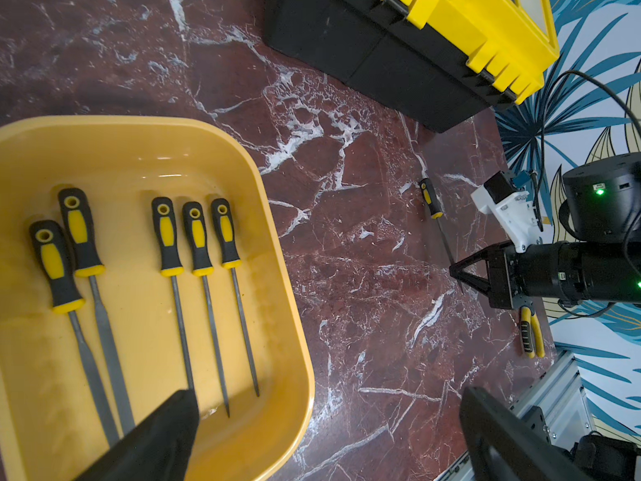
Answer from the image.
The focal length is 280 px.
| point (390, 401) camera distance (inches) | 13.1 |
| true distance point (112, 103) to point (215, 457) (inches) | 11.2 |
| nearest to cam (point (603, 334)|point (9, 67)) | point (9, 67) |
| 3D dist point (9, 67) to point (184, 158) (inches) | 5.1 |
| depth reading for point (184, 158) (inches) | 9.6 |
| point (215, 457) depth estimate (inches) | 8.5 |
